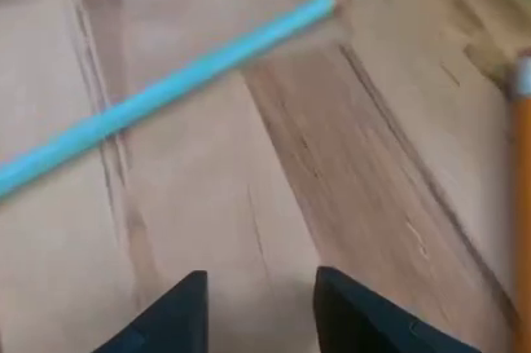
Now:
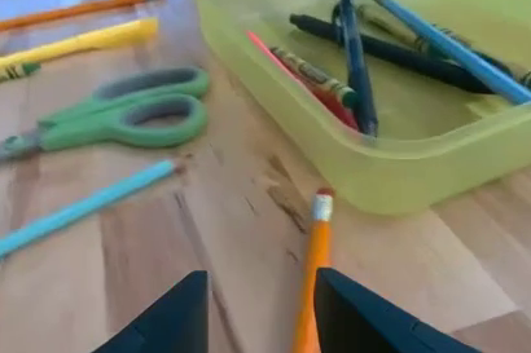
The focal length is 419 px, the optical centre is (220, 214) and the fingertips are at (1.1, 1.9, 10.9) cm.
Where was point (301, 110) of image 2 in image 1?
out of view
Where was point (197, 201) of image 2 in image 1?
[373, 59]
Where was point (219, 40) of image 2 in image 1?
out of view
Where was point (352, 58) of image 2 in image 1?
out of view
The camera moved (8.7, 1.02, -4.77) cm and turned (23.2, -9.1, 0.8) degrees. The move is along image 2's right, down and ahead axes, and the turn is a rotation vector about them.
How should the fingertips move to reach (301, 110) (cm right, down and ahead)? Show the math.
Match in image 1: out of view, so can't triangulate
Depth by eye ≈ 17.4 cm
Right of the camera = (x − centre x) × depth ÷ focal length = (301 − 220) × 17.4 ÷ 419 = 3.4 cm
Down from the camera = (y − centre y) × depth ÷ focal length = (110 − 214) × 17.4 ÷ 419 = -4.3 cm
Offset = (right, down, depth) − fingertips = (3.4, -4.3, 17.4) − (1.1, 1.9, 10.9) = (2.3, -6.2, 6.5) cm
Between the fingers? no
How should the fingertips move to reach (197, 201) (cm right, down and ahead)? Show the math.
Match in image 1: (373, 59)
Lens distortion: small
Corrected for the turn = (373, 59) rotated by (-23.2, 9.1, -0.8) degrees = (440, 229)
Shift in x = 440 − 197 = 243 px
Pixels from centre = 440 − 220 = 220 px
Depth = (focal length × move right − pixels from centre × move ahead) ÷ shift = (419 × 8.7 − 220 × (-4.77)) ÷ 243 = (3645.3 − (-1049.4)) ÷ 243 = 4694.7 ÷ 243 = 19.3 cm
Right of the camera = (x − centre x) × depth ÷ focal length = (197 − 220) × 19.3 ÷ 419 = -1.1 cm
Down from the camera = (y − centre y) × depth ÷ focal length = (201 − 214) × 19.3 ÷ 419 = -0.6 cm
Offset = (right, down, depth) − fingertips = (-1.1, -0.6, 19.3) − (1.1, 1.9, 10.9) = (-2.2, -2.5, 8.4) cm
Between the fingers? no
